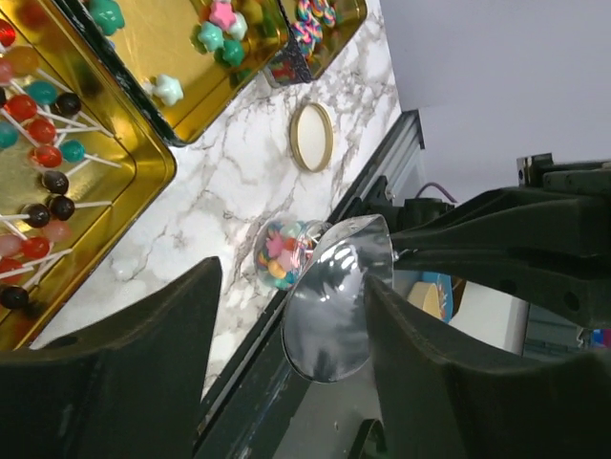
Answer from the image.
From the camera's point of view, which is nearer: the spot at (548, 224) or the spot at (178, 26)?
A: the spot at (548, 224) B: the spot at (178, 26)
A

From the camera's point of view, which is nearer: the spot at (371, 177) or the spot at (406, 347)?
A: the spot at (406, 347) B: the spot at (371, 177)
A

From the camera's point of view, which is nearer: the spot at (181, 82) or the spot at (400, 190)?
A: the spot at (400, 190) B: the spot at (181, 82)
B

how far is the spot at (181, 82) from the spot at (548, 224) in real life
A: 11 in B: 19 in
A

